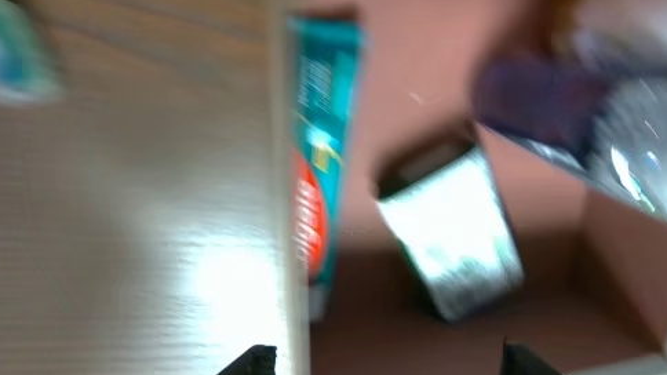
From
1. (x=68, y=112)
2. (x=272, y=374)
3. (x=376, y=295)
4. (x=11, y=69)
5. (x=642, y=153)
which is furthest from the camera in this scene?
(x=376, y=295)

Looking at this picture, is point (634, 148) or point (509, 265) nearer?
point (634, 148)

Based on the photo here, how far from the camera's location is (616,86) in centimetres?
14.0

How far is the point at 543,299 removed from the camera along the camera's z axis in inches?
10.36

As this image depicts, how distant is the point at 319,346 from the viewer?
22.9cm

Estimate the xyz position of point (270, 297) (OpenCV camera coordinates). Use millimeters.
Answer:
(-34, 60, 246)

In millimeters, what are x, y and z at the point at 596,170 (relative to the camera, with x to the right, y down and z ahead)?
(90, -6, 146)

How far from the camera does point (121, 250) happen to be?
222mm

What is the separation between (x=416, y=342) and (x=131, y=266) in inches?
5.84

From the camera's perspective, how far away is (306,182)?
8.35 inches

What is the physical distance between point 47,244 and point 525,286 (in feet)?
0.850

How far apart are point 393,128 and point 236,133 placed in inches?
2.97

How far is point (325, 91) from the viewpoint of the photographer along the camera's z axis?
0.205 meters

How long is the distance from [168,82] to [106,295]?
0.361 ft

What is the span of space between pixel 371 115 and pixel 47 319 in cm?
18.6

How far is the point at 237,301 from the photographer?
243 mm

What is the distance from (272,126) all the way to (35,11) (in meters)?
0.098

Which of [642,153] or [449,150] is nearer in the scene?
[642,153]

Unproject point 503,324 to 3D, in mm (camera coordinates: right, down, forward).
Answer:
(96, 78, 241)

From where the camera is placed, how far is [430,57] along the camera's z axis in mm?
216

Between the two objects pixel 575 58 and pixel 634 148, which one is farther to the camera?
pixel 575 58

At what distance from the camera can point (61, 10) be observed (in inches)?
7.35

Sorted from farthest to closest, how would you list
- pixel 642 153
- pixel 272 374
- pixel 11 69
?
pixel 11 69 > pixel 642 153 > pixel 272 374
